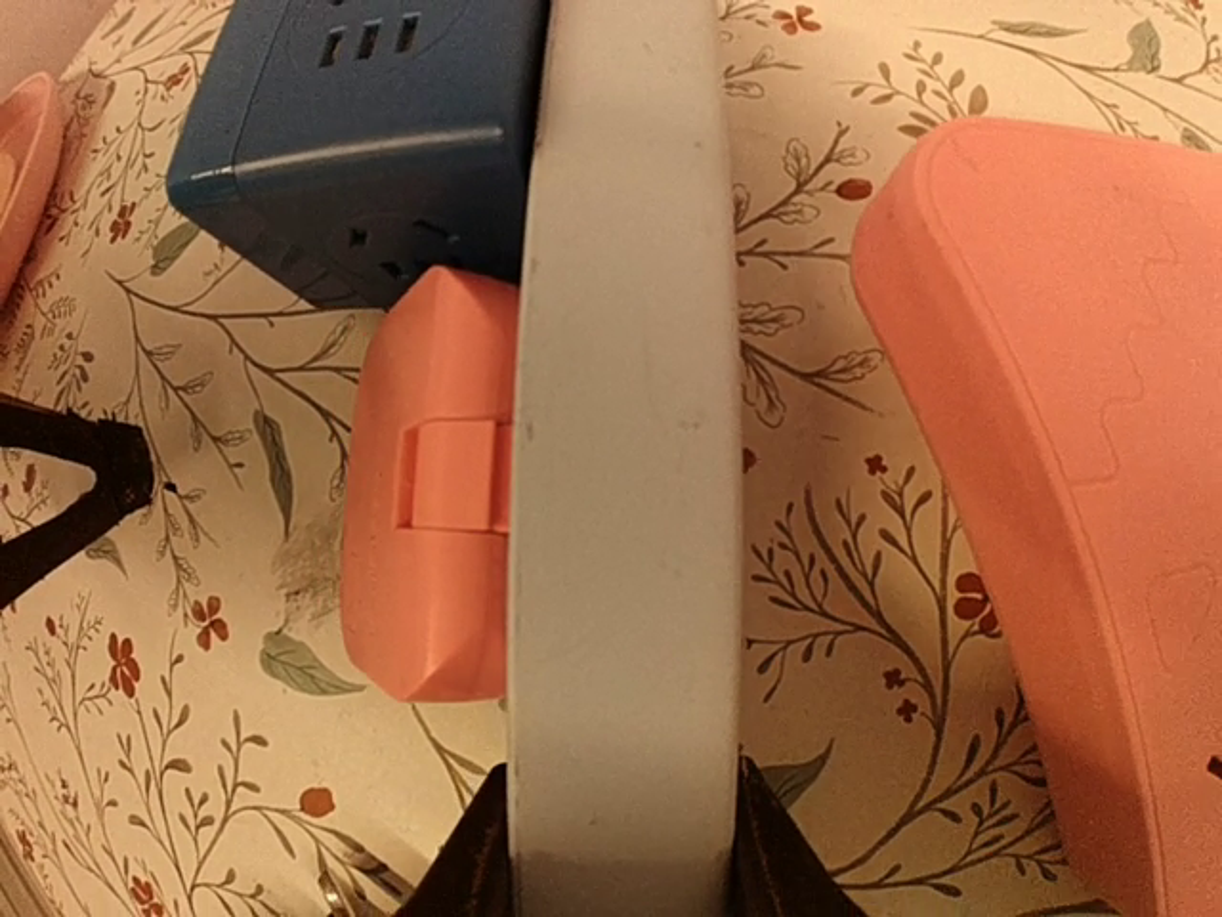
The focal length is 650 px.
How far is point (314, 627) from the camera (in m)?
0.13
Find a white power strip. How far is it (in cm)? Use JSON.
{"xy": [625, 639], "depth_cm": 6.9}
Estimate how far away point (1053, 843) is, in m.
0.09
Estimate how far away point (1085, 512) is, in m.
0.07
